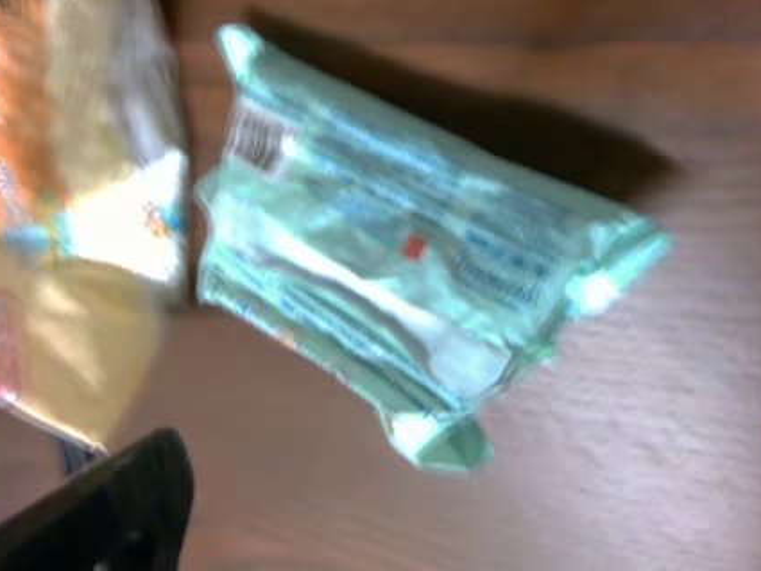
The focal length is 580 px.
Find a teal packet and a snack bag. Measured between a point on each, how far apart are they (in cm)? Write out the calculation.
Teal packet: pixel (416, 258), depth ≈ 13.0 cm
Snack bag: pixel (38, 129), depth ≈ 14.8 cm
Offset across the image ≈ 10.4 cm
Depth offset = 14.8 - 13.0 = 1.8 cm
Straight-line distance = sqrt(offset across the image^2 + depth offset^2) = sqrt(10.4^2 + 1.8^2) = 10.6 cm
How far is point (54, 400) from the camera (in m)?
0.183
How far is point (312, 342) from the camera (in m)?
0.142
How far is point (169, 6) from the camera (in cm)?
17.5
